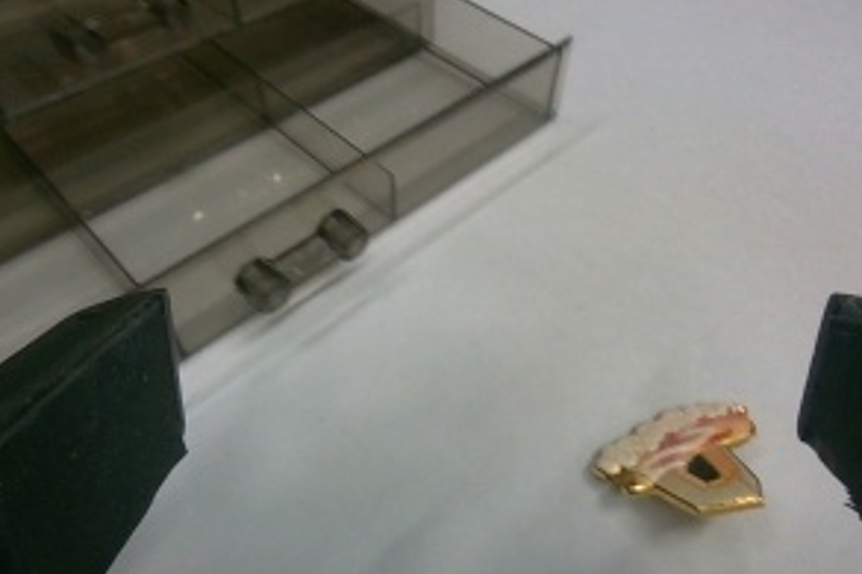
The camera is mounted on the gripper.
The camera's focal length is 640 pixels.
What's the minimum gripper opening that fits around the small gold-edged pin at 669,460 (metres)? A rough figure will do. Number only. 0.03
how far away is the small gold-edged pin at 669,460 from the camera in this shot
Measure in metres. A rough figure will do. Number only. 0.14
